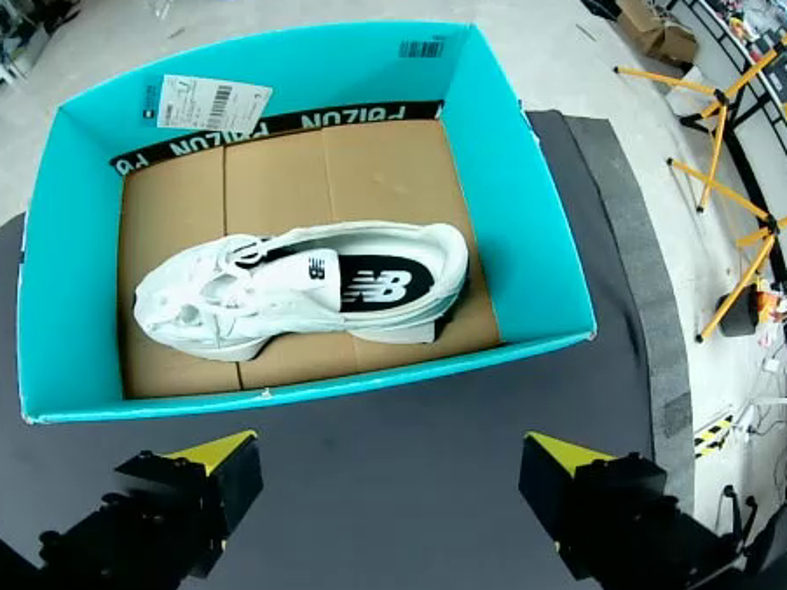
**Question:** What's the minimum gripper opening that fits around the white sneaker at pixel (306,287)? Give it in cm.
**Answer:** 7.7

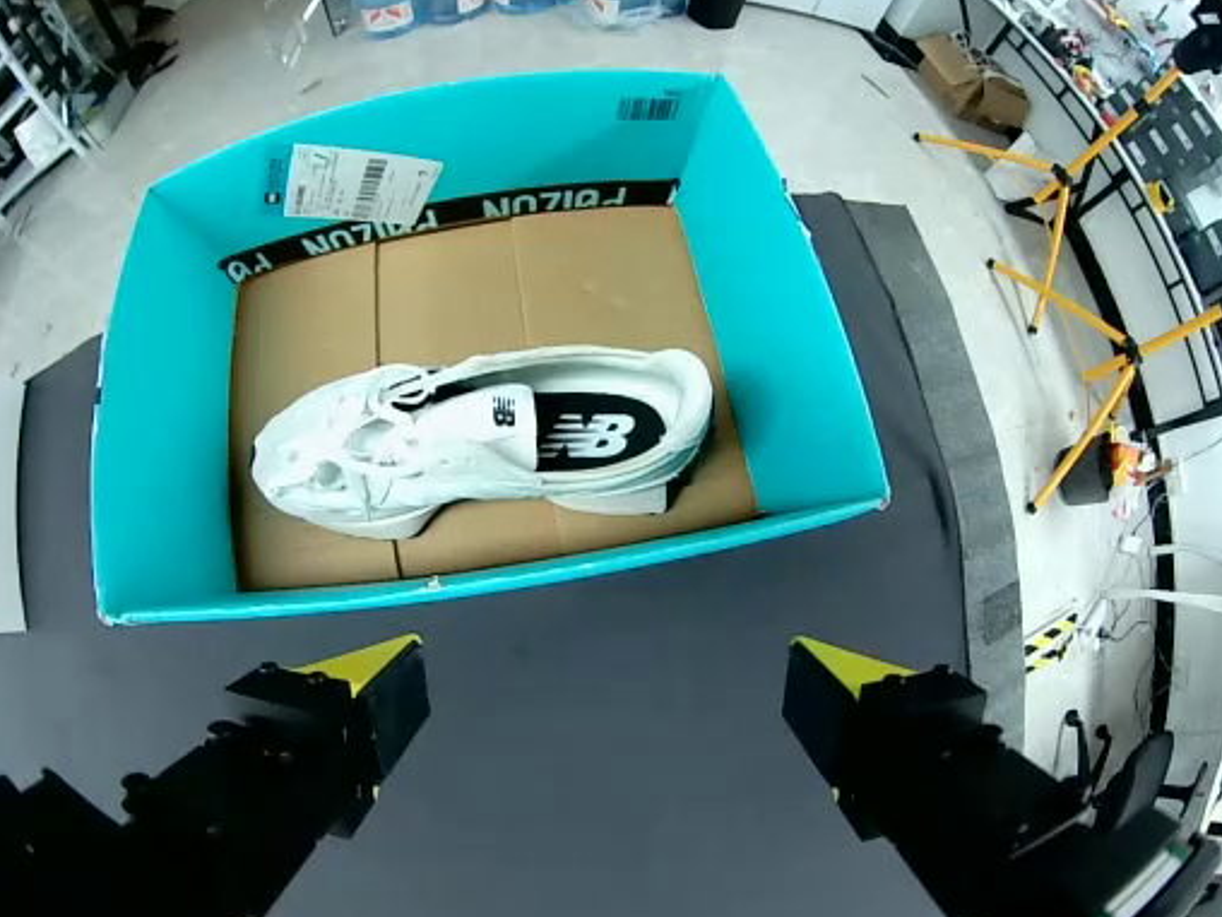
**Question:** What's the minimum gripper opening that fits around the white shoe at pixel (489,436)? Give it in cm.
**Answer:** 7.7

